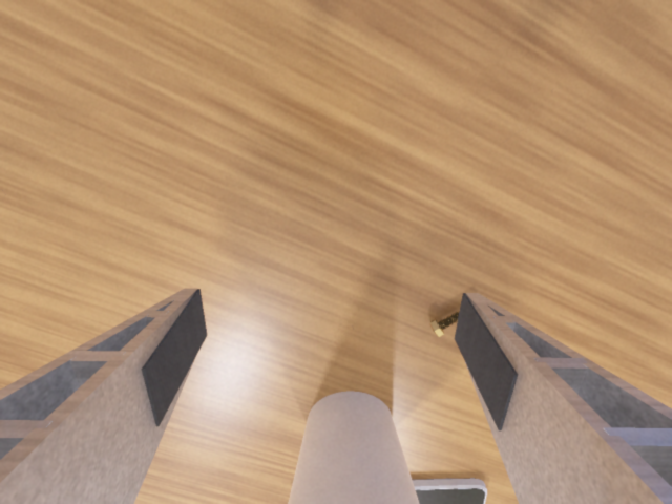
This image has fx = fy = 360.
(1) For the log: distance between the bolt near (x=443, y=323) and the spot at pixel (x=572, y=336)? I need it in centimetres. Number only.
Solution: 8.7
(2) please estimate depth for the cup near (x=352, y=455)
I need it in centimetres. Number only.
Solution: 19.6
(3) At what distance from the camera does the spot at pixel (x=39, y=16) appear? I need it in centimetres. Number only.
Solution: 15.2
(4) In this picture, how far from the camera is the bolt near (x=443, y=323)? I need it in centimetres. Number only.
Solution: 21.3
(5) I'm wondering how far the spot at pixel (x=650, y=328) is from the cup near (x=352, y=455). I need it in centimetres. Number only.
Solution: 20.0
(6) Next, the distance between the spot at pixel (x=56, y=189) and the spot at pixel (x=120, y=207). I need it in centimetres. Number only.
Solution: 3.2
